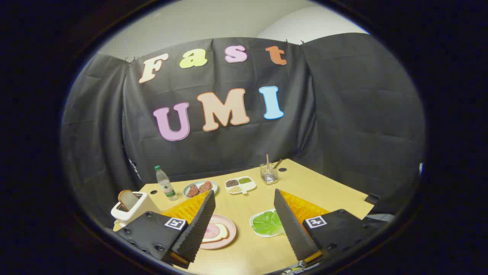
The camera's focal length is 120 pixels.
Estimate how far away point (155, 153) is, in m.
0.790
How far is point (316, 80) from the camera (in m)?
0.864
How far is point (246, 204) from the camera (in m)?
0.491
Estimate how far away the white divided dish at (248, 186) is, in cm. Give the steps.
True span ≈ 16.0 cm
Edge pixels: (225, 188), (254, 182)
Apparent span = √((254 - 225)² + (188 - 182)²) = 30 px
Distance from the camera = focal length · true span / apparent span = 120 · 16.0 / 30 = 64.0 cm
